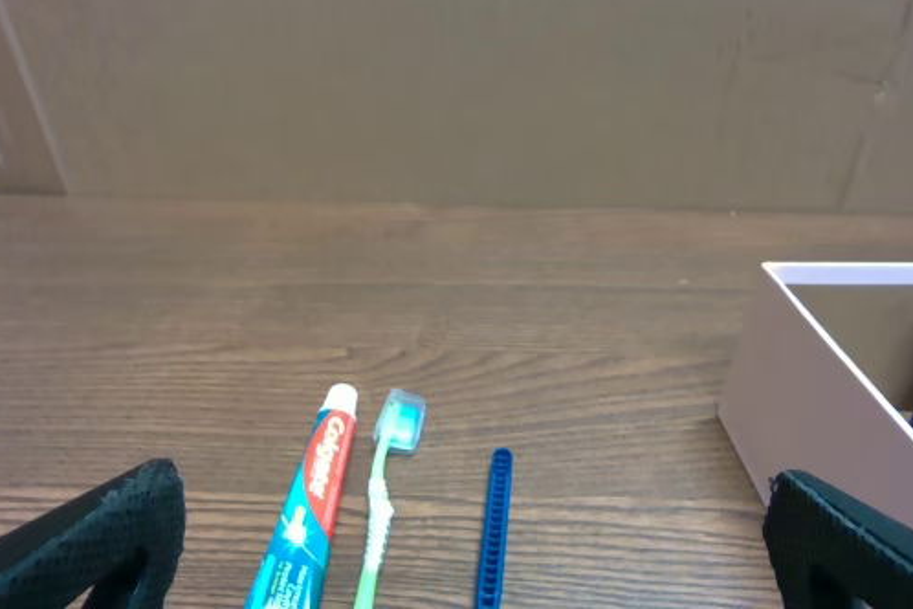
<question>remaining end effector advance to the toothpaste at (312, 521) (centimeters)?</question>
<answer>12</answer>
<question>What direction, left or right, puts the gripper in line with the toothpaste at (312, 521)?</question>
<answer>left</answer>
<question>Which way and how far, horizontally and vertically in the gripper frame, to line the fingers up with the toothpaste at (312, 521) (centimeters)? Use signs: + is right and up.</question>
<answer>(-7, -14)</answer>
